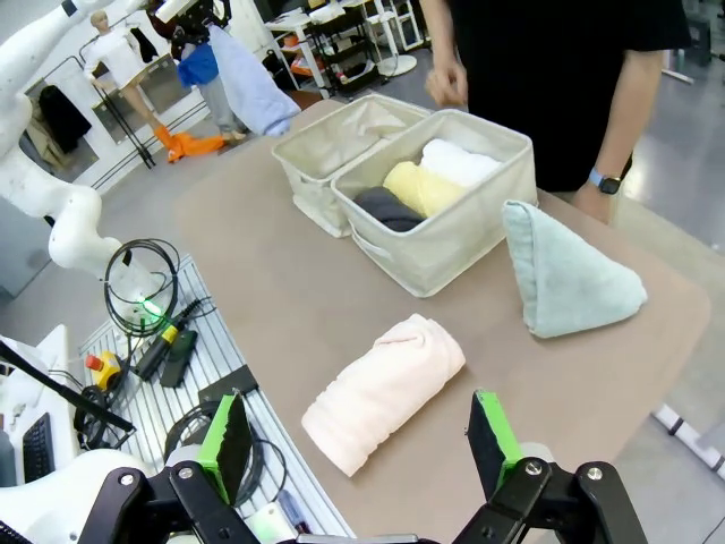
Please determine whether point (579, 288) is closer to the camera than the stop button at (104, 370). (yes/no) yes
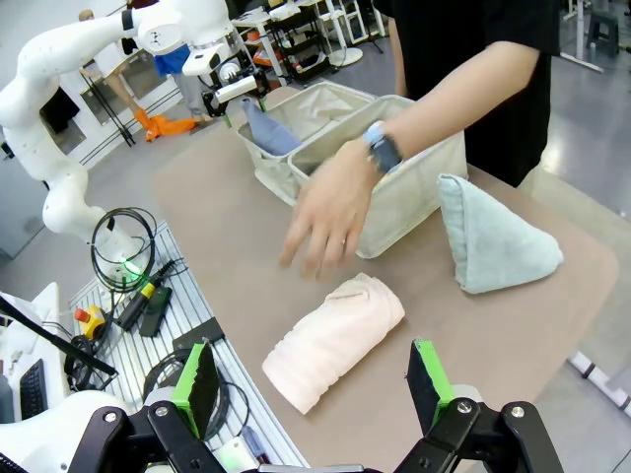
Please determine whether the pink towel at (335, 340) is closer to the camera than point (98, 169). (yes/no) yes
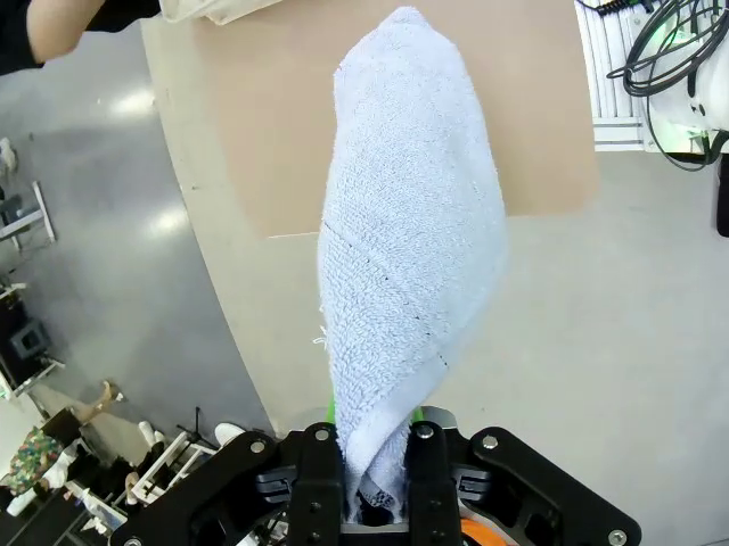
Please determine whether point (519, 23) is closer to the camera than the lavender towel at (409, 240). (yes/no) no
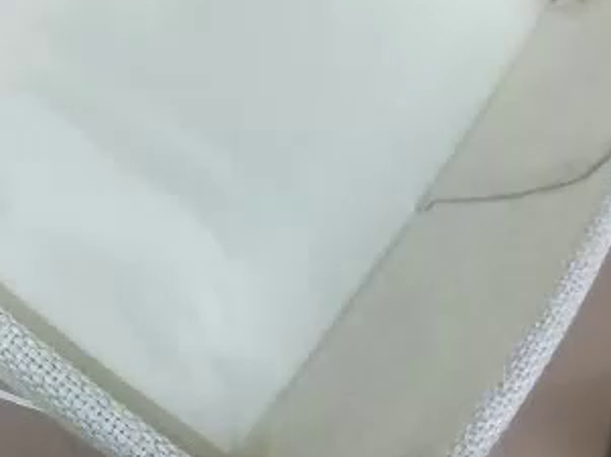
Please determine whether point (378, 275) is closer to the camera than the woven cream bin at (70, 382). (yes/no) no
